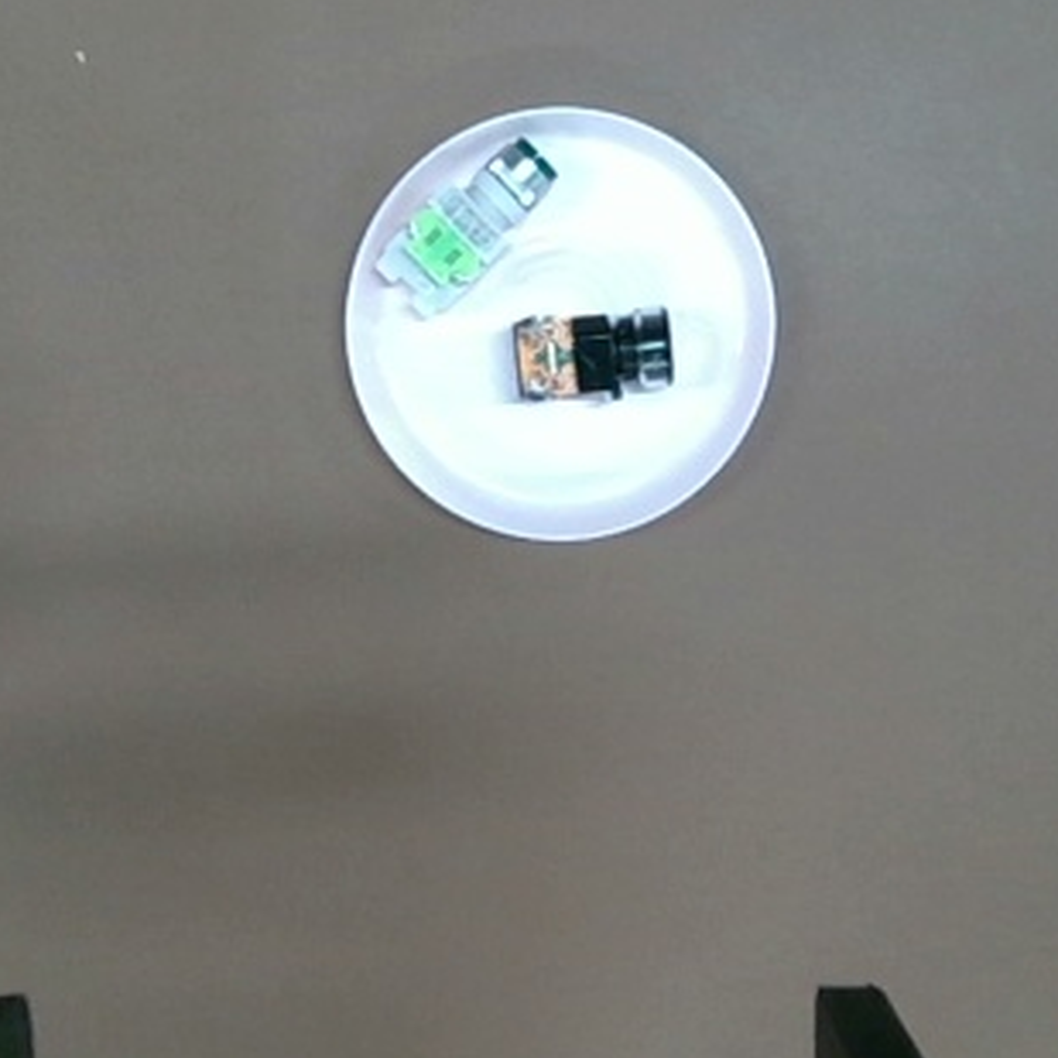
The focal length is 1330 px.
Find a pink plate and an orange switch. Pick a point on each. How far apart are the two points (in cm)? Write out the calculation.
Pink plate: pixel (439, 439), depth ≈ 59.2 cm
Orange switch: pixel (590, 354), depth ≈ 56.9 cm
Difference in the image plane ≈ 7.5 cm
Depth difference = 59.2 − 56.9 = 2.3 cm
Distance = √(difference in the image plane² + depth difference²) = √(7.5² + 2.3²) = 7.8 cm
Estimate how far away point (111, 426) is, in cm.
60.1
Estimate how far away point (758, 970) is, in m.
0.63
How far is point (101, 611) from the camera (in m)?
0.61
